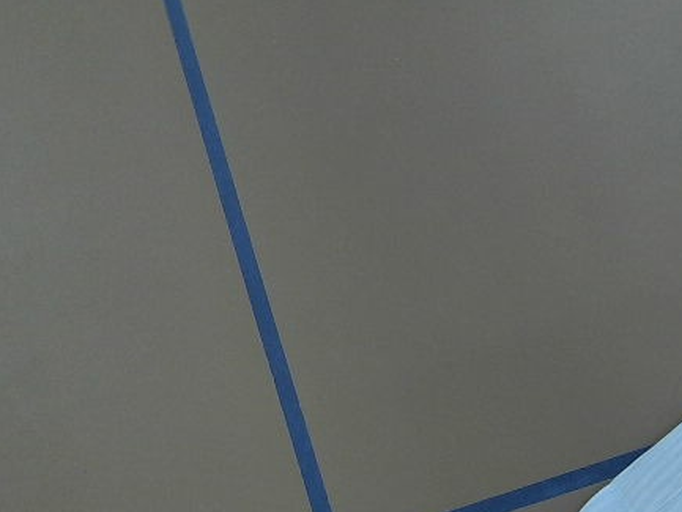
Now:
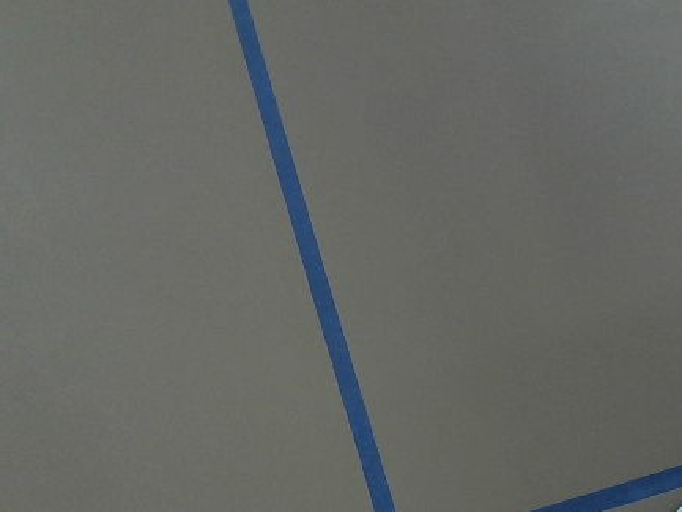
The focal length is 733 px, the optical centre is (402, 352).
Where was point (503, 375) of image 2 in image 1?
[427, 388]
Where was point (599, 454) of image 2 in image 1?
[514, 458]
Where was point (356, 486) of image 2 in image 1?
[295, 490]
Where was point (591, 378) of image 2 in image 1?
[507, 390]
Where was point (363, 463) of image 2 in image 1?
[301, 470]
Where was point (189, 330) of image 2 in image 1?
[143, 350]
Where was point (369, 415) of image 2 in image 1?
[306, 426]
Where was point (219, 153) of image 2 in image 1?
[169, 188]
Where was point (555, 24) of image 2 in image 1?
[475, 64]
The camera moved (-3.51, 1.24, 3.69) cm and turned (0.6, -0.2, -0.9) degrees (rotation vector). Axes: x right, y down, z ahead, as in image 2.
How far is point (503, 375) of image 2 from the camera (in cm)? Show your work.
Match in image 1: (427, 388)
Lens distortion: small
Without the rotation = (427, 388) rotated by (-0.6, 0.2, 0.9) degrees = (429, 396)
Shift in x = 429 - 503 = -74 px
Pixels from centre = 429 - 402 = 27 px
Depth = (focal length × move right - pixels from centre × move ahead) / shift = (733 × (-3.51) - 27 × 3.69) / (-74) = (-2572.83 - 99.63) / (-74) = -2672.46 / (-74) = 36.1 cm
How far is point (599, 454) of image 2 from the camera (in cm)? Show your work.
Match in image 1: (514, 458)
Lens distortion: small
Without the rotation = (514, 458) rotated by (-0.6, 0.2, 0.9) degrees = (515, 468)
Shift in x = 515 - 599 = -84 px
Pixels from centre = 515 - 402 = 113 px
Depth = (focal length × move right - pixels from centre × move ahead) / shift = (733 × (-3.51) - 113 × 3.69) / (-84) = (-2572.83 - 416.97) / (-84) = -2989.8 / (-84) = 35.6 cm
